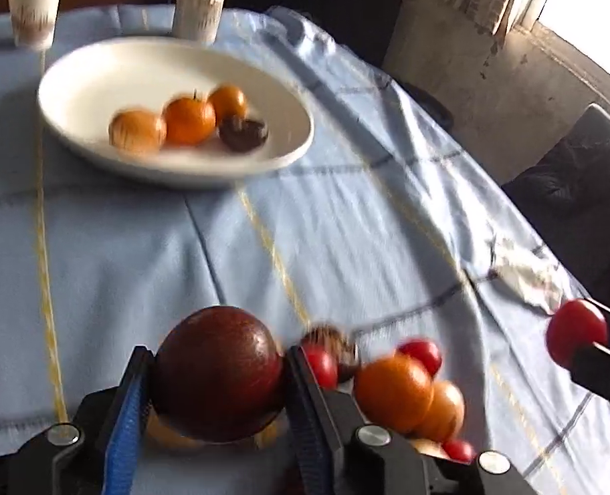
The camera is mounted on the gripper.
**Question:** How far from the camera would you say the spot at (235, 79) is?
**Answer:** 0.434 meters

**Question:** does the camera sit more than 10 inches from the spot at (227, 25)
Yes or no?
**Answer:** yes

